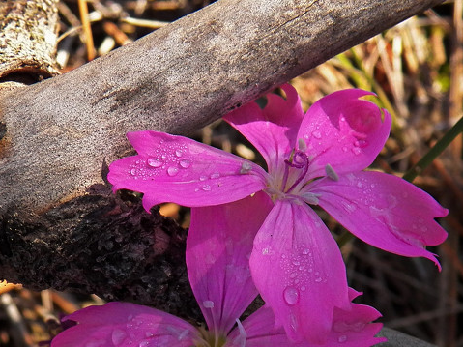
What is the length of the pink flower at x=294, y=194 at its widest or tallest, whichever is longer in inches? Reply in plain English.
close to 1.2 inches
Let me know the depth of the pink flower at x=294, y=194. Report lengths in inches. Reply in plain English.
The camera is 3.0 inches from the pink flower at x=294, y=194.
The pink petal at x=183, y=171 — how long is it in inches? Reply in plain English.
Roughly 0.6 inches.
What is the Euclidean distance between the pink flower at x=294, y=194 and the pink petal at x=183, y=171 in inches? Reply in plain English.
They're about 0.5 inches apart.
